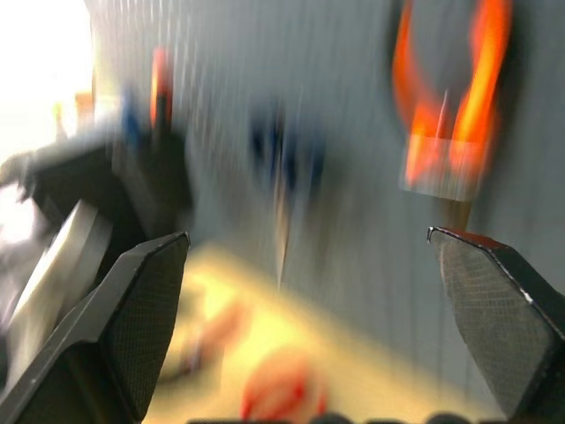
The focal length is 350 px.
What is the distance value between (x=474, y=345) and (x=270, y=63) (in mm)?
259

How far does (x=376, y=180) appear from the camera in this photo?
25.5cm

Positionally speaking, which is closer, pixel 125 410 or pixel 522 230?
pixel 125 410

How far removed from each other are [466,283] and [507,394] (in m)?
0.025

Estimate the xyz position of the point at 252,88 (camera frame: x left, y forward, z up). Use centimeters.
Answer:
(2.4, 31.0, 11.1)

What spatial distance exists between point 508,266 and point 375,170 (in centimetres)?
18.3

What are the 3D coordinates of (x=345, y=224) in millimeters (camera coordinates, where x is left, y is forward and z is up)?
(-58, 306, -10)

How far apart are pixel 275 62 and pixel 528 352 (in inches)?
10.45

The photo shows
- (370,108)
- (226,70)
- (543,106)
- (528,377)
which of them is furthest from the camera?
(226,70)

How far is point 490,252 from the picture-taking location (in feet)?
0.255

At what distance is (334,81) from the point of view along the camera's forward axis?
0.245 meters

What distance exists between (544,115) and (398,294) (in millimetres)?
183

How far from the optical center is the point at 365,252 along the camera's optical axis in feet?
1.008

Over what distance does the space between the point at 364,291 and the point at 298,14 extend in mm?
247

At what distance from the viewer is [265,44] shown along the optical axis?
11.15 inches

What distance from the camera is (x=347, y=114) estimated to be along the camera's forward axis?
9.77 inches

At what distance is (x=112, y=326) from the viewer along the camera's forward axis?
0.062 meters

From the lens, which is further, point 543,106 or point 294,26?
point 294,26

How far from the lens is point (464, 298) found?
0.287ft

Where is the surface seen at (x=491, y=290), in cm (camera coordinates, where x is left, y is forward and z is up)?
(-4.6, 7.6, -1.7)

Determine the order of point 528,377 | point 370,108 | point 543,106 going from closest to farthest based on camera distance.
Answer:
point 528,377
point 543,106
point 370,108

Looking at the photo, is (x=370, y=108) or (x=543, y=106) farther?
(x=370, y=108)

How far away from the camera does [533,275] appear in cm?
7.2
